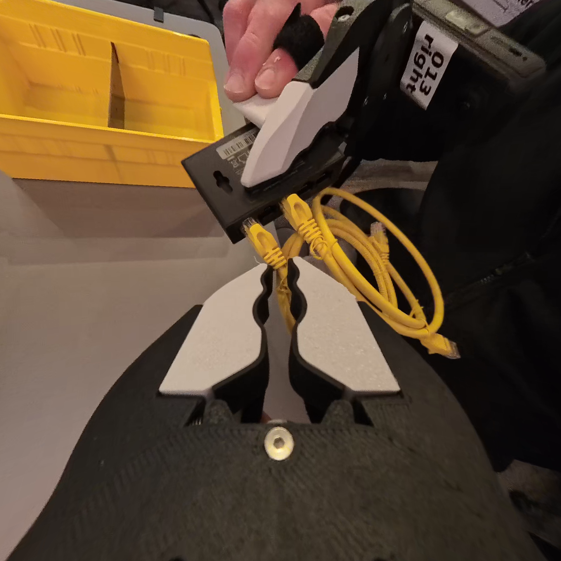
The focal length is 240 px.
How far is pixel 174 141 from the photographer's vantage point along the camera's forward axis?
29.2cm

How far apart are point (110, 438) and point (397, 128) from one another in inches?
16.45

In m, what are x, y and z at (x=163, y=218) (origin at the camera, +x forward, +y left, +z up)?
(0.355, 0.177, 0.094)

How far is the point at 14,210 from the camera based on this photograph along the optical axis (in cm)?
30.0

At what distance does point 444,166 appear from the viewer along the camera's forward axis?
0.294 metres

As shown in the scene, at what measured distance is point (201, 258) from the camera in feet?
1.150

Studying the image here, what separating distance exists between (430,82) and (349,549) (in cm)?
23.2

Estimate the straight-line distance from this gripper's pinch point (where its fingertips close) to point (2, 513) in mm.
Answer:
340

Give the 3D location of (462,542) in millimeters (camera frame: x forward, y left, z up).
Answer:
(38, -29, -42)

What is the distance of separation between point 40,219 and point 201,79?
33.5cm

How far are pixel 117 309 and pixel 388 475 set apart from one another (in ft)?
1.103

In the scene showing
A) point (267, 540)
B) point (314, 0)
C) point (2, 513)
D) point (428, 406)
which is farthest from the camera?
point (2, 513)

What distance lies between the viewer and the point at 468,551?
1.44 inches

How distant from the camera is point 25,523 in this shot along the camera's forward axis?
0.213 metres

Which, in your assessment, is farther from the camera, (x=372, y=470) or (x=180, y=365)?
(x=180, y=365)

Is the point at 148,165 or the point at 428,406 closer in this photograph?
the point at 428,406

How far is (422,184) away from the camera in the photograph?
1789mm

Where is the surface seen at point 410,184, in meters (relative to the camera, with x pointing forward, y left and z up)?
(1.753, -0.965, 0.715)

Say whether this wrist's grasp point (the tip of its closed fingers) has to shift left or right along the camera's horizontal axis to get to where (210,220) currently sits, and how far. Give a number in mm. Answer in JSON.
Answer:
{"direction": "left", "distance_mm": 112}

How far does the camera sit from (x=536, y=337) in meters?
0.219

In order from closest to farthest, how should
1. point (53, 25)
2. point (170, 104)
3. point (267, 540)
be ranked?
1. point (267, 540)
2. point (53, 25)
3. point (170, 104)

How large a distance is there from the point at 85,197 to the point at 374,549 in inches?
17.45

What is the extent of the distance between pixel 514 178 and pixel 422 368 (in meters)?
0.278

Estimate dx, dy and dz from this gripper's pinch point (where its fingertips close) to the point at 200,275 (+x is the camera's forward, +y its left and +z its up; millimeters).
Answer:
(198, 117, -2)

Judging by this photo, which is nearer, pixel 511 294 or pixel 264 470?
pixel 264 470

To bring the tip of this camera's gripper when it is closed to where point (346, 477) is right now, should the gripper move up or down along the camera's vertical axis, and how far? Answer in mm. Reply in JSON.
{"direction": "down", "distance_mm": 47}

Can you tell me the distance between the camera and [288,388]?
32.2 centimetres
